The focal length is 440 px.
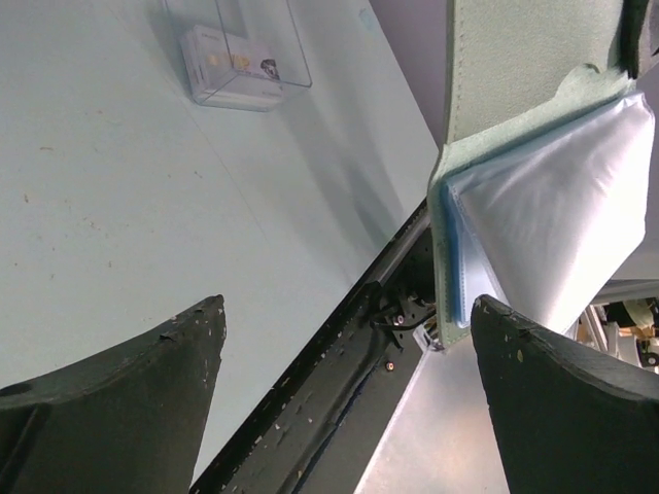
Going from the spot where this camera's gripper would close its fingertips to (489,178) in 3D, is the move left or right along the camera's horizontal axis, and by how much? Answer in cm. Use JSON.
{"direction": "right", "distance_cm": 4.6}

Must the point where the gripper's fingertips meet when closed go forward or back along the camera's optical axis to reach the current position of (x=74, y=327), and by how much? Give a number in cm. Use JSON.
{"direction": "forward", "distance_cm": 13.4}

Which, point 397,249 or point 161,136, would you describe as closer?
point 161,136

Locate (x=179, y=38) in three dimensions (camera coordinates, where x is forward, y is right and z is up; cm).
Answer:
(39.6, -13.2, 18.4)

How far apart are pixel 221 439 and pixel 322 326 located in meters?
0.15

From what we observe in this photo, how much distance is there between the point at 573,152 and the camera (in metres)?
0.15

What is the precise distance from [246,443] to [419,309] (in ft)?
0.94

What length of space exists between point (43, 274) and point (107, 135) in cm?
11.0

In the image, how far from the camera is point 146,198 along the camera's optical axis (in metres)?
0.34

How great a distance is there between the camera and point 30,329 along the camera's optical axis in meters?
0.27

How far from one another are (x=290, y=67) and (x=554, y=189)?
41.8 centimetres

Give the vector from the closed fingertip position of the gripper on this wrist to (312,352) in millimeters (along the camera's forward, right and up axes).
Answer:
(280, -22, -83)

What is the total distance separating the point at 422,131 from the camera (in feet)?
2.35

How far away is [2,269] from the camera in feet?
0.86

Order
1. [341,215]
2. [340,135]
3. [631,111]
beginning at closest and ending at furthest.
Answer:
[631,111] < [341,215] < [340,135]

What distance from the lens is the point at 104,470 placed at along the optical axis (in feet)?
0.26

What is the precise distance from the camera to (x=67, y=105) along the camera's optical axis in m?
0.31

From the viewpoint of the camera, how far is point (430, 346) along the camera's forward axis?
0.58 m

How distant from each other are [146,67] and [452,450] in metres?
0.55

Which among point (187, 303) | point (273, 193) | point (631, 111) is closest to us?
point (631, 111)

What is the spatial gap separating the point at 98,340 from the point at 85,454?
0.25m

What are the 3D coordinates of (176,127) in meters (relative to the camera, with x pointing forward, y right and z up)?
(0.373, -0.126, 0.099)

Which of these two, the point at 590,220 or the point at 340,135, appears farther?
the point at 340,135

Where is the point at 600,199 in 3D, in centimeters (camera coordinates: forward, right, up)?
(15.0, 9.5, 1.7)

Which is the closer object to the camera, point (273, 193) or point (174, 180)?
point (174, 180)

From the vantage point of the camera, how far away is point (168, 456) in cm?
10.4

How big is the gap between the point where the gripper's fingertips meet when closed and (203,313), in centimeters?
4.7
